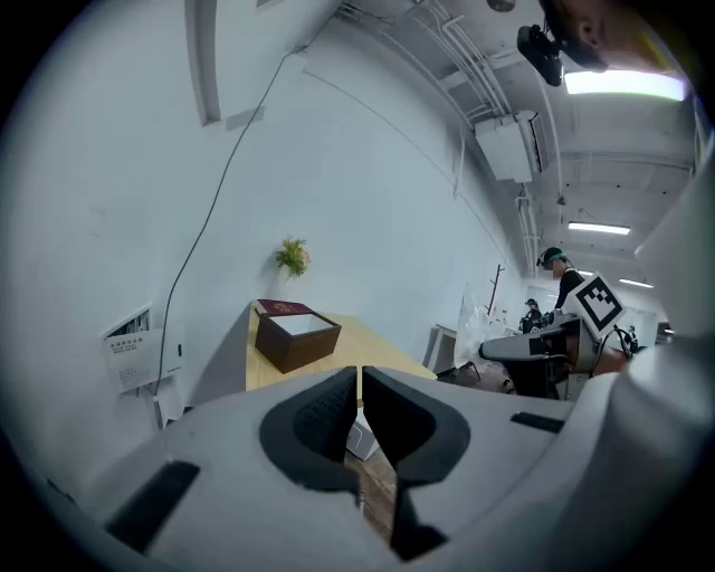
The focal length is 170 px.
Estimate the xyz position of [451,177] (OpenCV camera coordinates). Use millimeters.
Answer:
(960, -1114, 1423)

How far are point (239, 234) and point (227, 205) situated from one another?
5.57 inches

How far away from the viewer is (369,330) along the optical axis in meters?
0.881

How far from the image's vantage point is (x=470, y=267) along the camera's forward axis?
6.006 ft

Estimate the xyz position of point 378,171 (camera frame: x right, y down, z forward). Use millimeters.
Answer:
(128, -733, 958)

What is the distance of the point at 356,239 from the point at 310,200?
0.334 metres

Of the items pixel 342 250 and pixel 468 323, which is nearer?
pixel 468 323

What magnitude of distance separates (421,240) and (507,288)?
3450 mm

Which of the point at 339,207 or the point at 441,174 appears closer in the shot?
the point at 339,207

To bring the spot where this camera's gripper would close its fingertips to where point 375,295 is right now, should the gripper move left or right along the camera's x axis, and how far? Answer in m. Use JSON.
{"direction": "right", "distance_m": 0.107}

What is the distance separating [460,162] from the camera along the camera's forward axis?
4.660 feet

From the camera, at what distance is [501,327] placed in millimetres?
2562

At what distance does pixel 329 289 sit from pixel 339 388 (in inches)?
33.00

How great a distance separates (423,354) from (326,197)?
1.571m

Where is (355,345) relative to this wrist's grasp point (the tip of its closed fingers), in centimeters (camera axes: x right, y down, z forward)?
(-1.7, 17.6, 50.8)

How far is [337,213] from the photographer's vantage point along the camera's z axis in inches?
34.04

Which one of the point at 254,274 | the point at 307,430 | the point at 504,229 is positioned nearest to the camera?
the point at 307,430

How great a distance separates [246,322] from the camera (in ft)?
2.282

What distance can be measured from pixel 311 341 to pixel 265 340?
0.111m

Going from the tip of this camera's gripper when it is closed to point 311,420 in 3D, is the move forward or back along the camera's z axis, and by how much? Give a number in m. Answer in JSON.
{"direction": "back", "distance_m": 0.051}

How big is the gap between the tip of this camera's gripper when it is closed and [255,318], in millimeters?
565

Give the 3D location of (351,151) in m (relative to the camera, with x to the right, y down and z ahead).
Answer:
(-0.040, -0.793, 0.841)

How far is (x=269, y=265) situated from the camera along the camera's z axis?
2.376 ft

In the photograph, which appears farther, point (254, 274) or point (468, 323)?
point (254, 274)

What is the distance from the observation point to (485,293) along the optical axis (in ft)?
7.432

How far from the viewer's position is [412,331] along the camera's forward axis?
1356mm

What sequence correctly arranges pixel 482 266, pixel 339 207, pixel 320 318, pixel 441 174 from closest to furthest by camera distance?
pixel 320 318 → pixel 339 207 → pixel 441 174 → pixel 482 266
